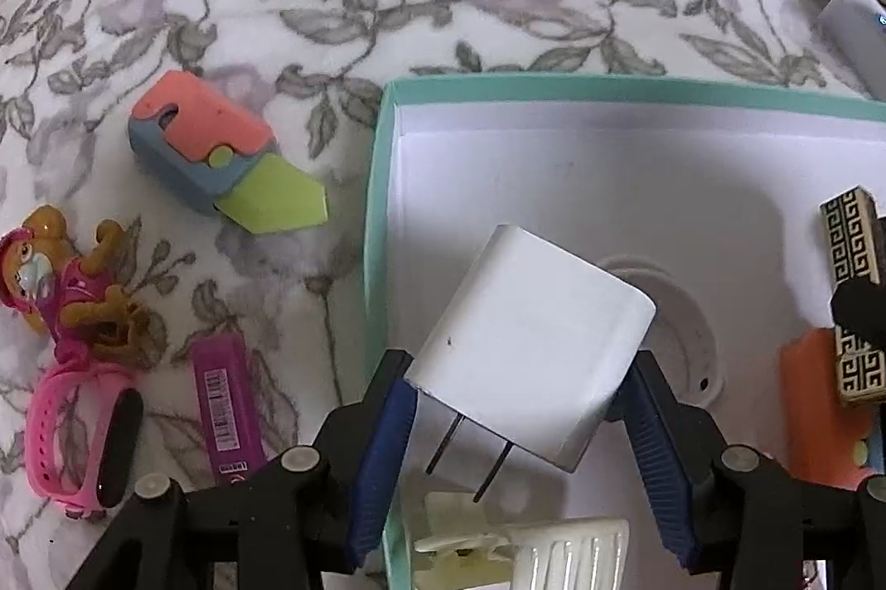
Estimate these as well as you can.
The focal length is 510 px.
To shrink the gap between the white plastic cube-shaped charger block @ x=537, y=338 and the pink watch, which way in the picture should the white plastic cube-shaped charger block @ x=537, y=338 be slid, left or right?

Left.

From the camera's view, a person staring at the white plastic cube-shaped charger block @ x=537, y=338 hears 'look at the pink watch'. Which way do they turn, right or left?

Left.

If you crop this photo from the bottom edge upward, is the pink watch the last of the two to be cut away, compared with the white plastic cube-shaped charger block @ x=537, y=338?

No.

